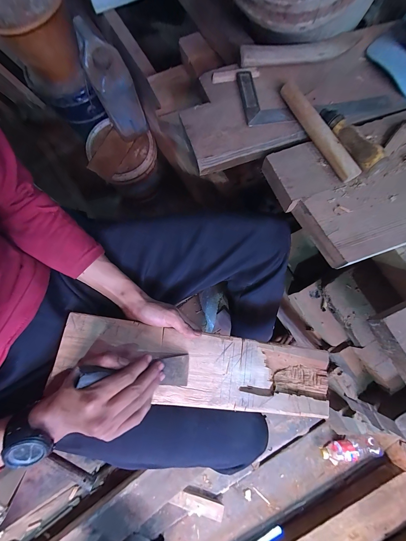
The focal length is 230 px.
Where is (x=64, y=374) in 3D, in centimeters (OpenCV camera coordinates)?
(-20.4, 15.3, 33.3)

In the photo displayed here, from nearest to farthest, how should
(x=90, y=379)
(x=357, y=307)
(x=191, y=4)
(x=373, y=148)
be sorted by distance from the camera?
(x=90, y=379) → (x=373, y=148) → (x=357, y=307) → (x=191, y=4)

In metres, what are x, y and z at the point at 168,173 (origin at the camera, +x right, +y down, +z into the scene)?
(-0.172, -0.483, 1.128)

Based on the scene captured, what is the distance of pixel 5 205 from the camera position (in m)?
0.324

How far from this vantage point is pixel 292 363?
0.431m

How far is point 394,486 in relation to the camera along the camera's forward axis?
2.399 ft

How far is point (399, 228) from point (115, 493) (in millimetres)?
1115

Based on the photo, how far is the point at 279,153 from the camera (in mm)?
372

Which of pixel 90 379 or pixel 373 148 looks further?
pixel 373 148

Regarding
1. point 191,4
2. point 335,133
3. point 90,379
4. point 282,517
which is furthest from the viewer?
point 282,517

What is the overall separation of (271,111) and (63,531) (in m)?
1.374

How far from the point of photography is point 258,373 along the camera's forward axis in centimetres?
40.3

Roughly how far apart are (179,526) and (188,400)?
839 mm

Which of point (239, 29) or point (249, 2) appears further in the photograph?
point (239, 29)

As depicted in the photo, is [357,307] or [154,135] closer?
[357,307]

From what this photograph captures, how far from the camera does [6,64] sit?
109.7cm

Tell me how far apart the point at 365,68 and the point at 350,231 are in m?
0.301

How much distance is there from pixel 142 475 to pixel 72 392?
29.32 inches

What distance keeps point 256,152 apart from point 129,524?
114.4 centimetres

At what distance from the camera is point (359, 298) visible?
0.418 meters

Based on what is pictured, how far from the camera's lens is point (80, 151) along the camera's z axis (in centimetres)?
115.7

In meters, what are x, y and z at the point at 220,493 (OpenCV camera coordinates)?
(0.064, 0.809, 0.822)

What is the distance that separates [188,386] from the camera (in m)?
0.368
